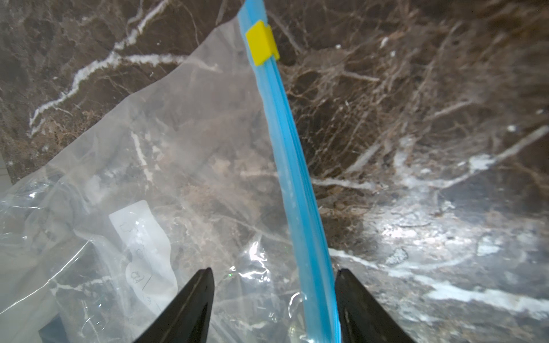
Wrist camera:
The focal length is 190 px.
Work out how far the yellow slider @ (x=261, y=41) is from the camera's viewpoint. 4 inches
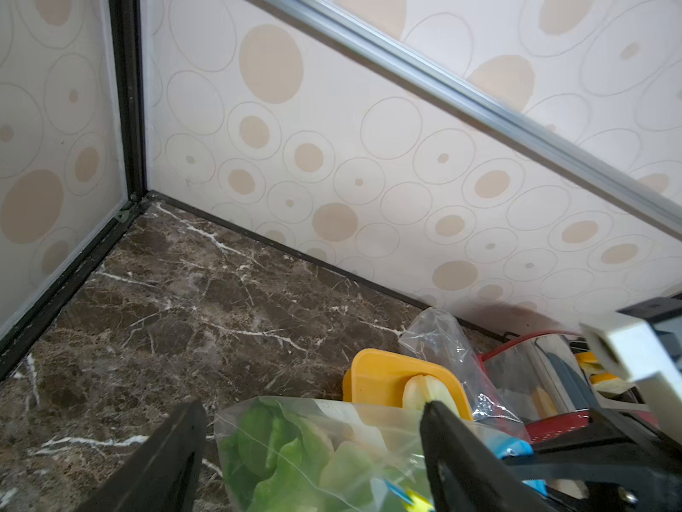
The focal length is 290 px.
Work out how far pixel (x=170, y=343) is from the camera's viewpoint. 17 inches
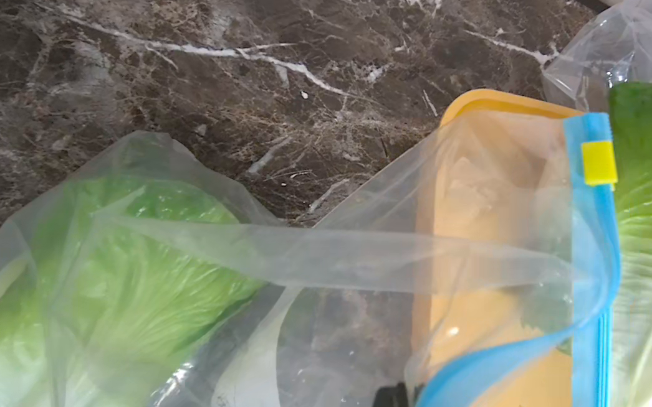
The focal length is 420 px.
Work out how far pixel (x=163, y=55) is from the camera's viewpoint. 13 inches
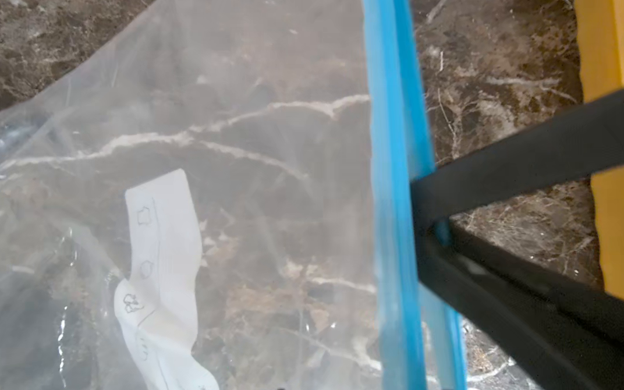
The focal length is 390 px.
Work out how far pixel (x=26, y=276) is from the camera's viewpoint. 11 inches
